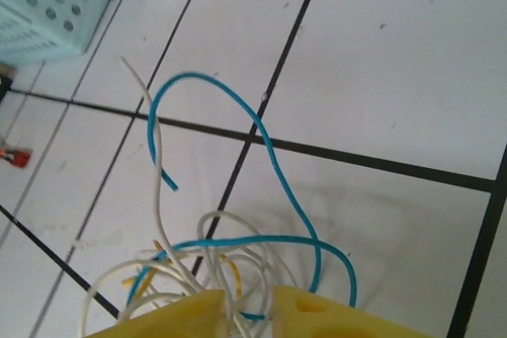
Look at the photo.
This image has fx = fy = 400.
Should the gripper move right or left so that it ends up farther from the light blue basket at (x=22, y=1)? -> right
If the gripper has to avoid the light blue basket at (x=22, y=1), which way should it move vertically in the image, up or down? -> down
